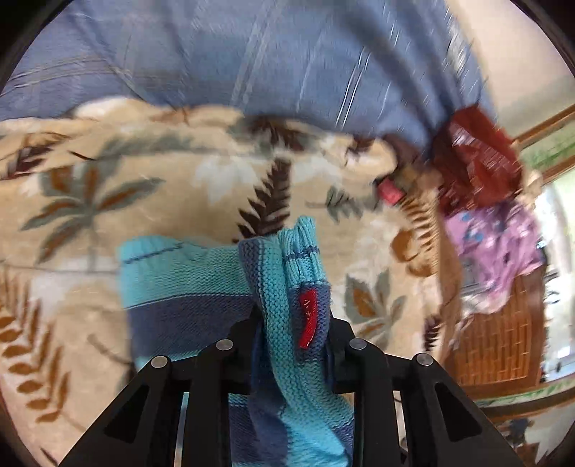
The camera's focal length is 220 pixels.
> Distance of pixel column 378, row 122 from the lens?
383 mm
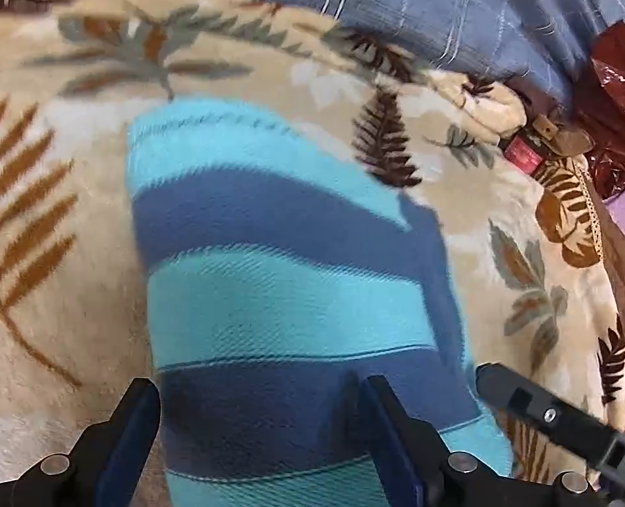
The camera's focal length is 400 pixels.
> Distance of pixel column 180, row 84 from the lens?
291 mm
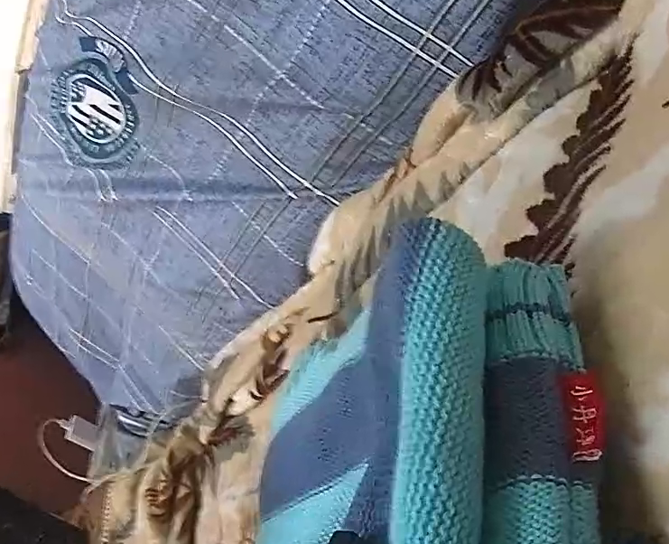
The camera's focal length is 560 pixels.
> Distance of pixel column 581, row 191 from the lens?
193 mm
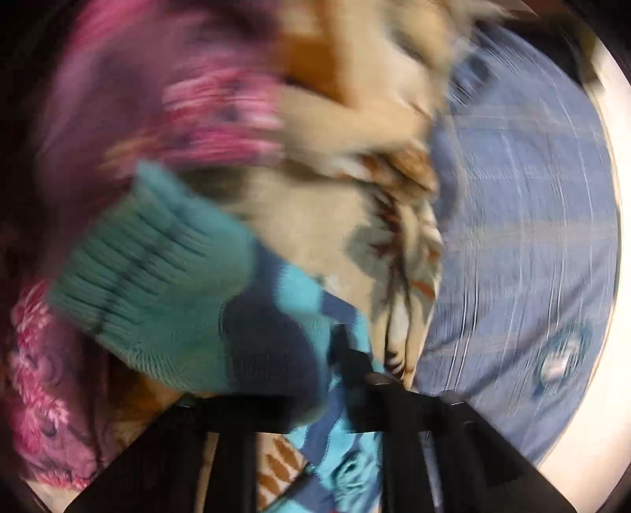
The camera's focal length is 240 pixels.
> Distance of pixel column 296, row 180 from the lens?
123 mm
